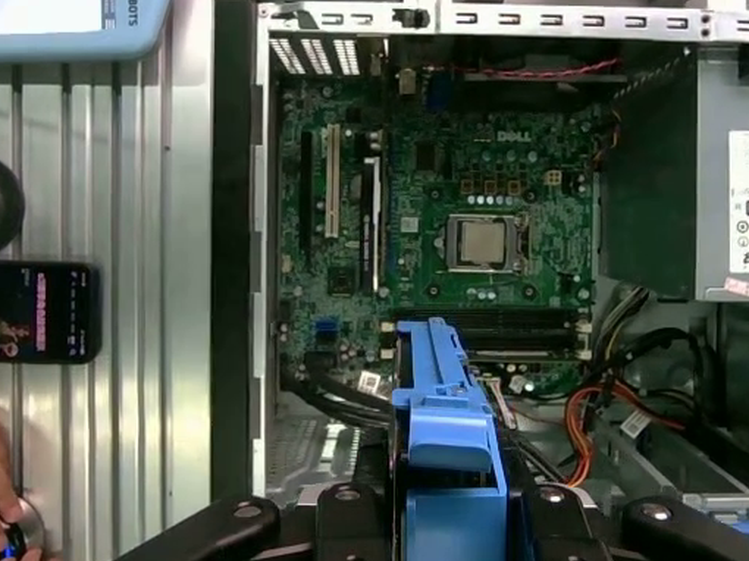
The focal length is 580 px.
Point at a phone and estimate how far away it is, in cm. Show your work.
Position in the image: (0, 312)
Edges: (17, 262), (17, 362)
Apparent size = 362 - 262 = 100 px
Real size: about 7.8 cm
Distance from the camera = focal length * real size / apparent size = 580 * 7.8 / 100 = 45.2 cm
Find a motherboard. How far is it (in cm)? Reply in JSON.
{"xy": [425, 209], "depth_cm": 45.0}
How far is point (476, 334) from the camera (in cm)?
44.5
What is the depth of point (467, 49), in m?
0.318
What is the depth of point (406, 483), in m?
0.123
